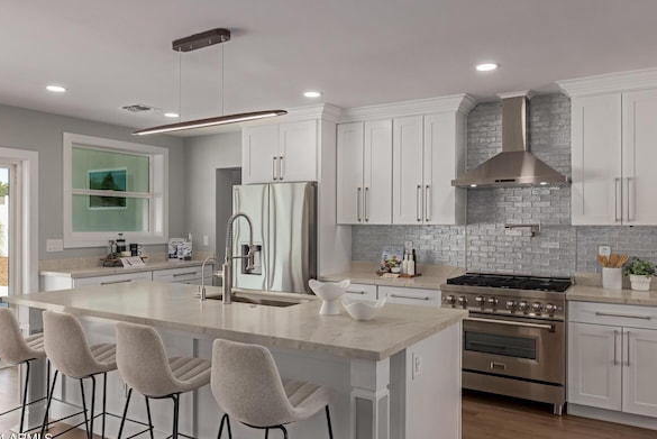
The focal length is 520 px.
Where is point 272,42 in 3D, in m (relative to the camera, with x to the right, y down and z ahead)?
(-0.33, -1.06, 3.10)

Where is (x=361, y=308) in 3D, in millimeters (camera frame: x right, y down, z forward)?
(157, 427, 2500)

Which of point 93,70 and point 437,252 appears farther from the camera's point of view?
point 437,252

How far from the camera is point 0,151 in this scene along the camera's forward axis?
4.78m

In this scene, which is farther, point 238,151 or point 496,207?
point 238,151

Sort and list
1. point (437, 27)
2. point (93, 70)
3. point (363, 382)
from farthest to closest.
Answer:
point (93, 70)
point (437, 27)
point (363, 382)

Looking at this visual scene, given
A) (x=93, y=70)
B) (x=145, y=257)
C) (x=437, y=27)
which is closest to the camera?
(x=437, y=27)

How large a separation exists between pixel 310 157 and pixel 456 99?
145 centimetres

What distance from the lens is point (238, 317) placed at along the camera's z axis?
2.65m

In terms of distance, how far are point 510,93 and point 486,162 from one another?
588mm

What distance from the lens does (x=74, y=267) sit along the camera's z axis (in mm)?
5400

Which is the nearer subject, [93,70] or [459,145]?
[93,70]

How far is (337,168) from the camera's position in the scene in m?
5.15

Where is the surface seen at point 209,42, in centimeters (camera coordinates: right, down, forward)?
(-69, -103, 301)

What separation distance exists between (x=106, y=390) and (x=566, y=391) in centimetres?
316

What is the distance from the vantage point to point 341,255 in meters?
5.24

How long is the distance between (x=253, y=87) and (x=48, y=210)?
2.60m

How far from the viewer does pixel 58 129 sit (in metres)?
5.27

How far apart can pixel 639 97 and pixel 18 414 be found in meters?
4.99

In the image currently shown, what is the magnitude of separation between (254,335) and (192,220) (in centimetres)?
462

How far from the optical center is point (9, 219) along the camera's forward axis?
5011mm

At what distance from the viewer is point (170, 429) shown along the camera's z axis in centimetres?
303

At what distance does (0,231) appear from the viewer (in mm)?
4960
